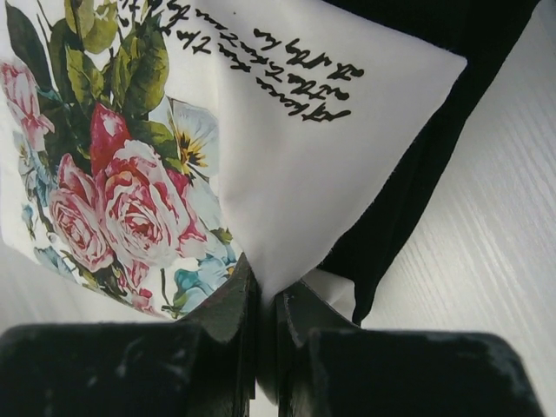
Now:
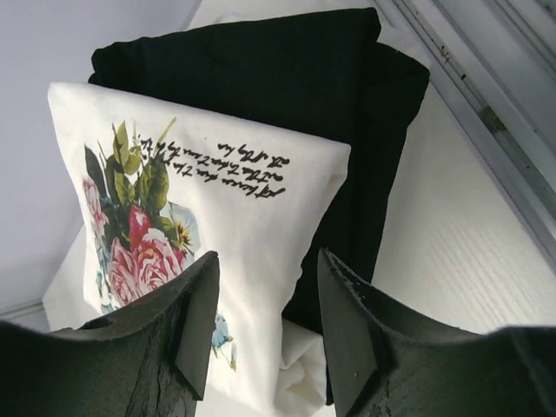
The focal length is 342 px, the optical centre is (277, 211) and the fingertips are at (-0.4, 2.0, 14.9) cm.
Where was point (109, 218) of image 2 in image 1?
[54, 124]
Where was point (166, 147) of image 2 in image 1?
[164, 4]
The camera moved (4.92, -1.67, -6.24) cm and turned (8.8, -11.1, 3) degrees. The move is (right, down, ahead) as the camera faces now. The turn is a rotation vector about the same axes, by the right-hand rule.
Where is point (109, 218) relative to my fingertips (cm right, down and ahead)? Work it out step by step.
Match in image 1: (54, 124)
Lens distortion: small
Corrected for the turn = (54, 124) rotated by (-8.8, 11.1, -3) degrees = (140, 193)
Parallax in x = 140 - 109 = 31 px
Pixels from centre = 140 - 277 = -137 px
Depth = (focal length × move right - pixels from centre × move ahead) / parallax = (342 × 4.92 - (-137) × (-6.24)) / 31 = (1682.64 - 854.88) / 31 = 827.76 / 31 = 26.7 cm
Right of the camera ≈ -13.3 cm
Down from the camera ≈ 0.6 cm
From the fingertips = (right, down, depth) - fingertips = (-13.3, 0.6, 26.7) - (-0.4, 2.0, 14.9) = (-12.9, -1.4, 11.8) cm
Between the fingers? no
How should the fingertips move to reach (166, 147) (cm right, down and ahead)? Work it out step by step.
Match in image 1: (164, 4)
Lens distortion: small
Corrected for the turn = (164, 4) rotated by (-8.8, 11.1, -3) degrees = (231, 81)
Parallax in y = 81 - 147 = -66 px
Pixels from centre = 81 - 211 = -130 px
Depth = (focal length × move down - pixels from centre × move ahead) / parallax = (342 × (-1.67) - (-130) × (-6.24)) / (-66) = (-571.14 - 811.2) / (-66) = -1382.34 / (-66) = 20.9 cm
Right of the camera = (x - centre x) × depth / focal length = (166 - 277) × 20.9 / 342 = -6.8 cm
Down from the camera = (y - centre y) × depth / focal length = (147 - 211) × 20.9 / 342 = -3.9 cm
From the fingertips = (right, down, depth) - fingertips = (-6.8, -3.9, 20.9) - (-0.4, 2.0, 14.9) = (-6.4, -5.9, 6.0) cm
Between the fingers? no
